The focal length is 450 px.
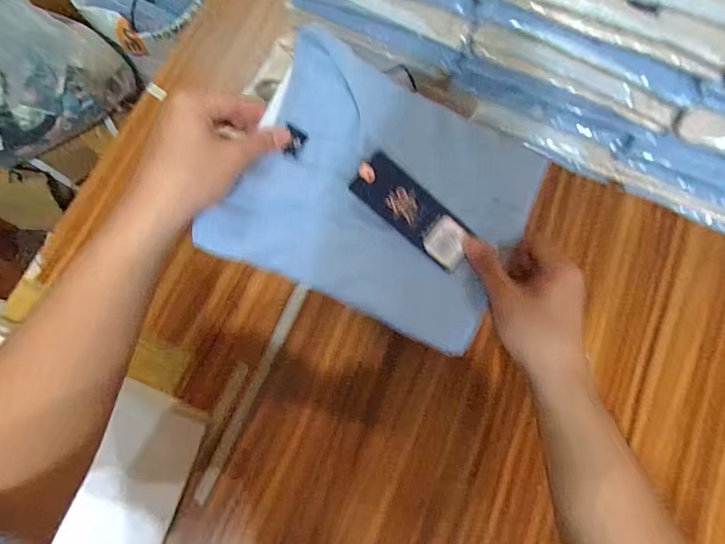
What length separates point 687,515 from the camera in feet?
1.559

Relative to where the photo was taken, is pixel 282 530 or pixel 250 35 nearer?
pixel 282 530

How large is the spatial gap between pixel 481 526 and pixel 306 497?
0.608ft

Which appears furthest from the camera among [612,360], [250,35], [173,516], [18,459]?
[250,35]

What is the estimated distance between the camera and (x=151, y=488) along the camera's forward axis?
45.0 cm

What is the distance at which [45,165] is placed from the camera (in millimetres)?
1162

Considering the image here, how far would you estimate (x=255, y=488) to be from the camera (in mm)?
469

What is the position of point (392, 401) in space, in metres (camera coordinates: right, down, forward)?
(0.033, 0.143, 0.491)

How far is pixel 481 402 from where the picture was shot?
49.4cm

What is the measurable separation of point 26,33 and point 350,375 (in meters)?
1.065

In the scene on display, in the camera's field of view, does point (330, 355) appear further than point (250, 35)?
No

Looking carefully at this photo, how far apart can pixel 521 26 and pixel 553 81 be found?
0.229 ft

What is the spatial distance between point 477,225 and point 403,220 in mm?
67

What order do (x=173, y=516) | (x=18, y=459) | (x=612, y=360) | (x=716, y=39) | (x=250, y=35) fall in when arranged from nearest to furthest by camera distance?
(x=18, y=459)
(x=716, y=39)
(x=173, y=516)
(x=612, y=360)
(x=250, y=35)

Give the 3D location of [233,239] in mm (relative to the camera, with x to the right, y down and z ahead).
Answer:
(-109, -27, 377)

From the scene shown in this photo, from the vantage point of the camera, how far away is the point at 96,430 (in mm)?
321

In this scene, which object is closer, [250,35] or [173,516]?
[173,516]

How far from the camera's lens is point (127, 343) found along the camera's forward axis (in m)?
0.328

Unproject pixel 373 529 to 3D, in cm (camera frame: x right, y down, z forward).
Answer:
(1.1, 26.7, 46.1)

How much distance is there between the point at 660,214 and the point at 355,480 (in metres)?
0.481

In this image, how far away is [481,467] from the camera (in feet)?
1.573

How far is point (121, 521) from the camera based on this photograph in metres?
0.436

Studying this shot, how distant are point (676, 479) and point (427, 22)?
1.812 feet
